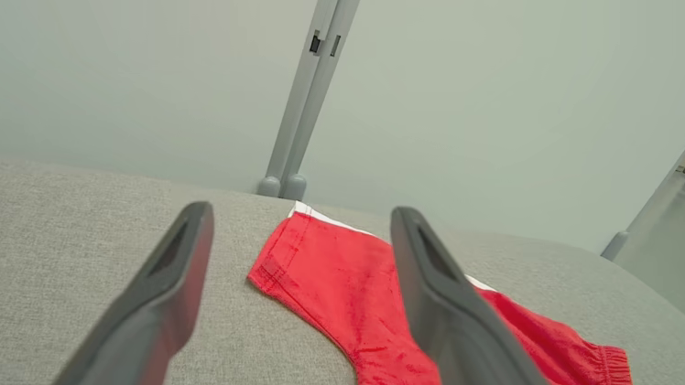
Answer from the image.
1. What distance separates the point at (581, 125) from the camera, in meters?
0.96 meters
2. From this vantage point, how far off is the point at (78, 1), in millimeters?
533 millimeters
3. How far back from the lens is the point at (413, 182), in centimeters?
89 centimeters
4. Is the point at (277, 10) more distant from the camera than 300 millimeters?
yes
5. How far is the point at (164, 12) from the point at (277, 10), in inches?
6 inches
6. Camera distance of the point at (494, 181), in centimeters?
96 centimeters
